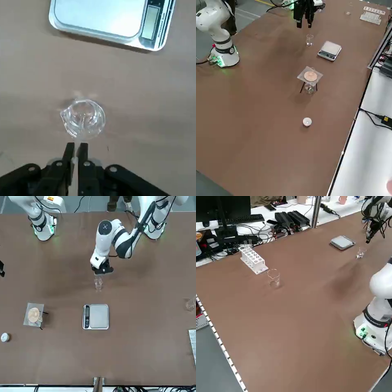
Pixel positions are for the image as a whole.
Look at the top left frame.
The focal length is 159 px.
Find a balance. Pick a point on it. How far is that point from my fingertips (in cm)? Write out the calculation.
Where the fingertips would meet: pixel (78, 151), depth ≈ 15.6 cm
Balance: pixel (102, 16), depth ≈ 24.8 cm
Forward = object depth − fingertip depth = 24.8 − 15.6 = 9.2 cm
Right of the fingertips ≈ 3.3 cm
Down from the fingertips ≈ -18.3 cm
Total distance = √(forward² + right² + down²) = √(9.2² + 3.3² + (-18.3)²) = 20.7 cm
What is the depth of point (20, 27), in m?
0.271
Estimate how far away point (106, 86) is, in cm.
29.5
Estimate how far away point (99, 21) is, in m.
0.249
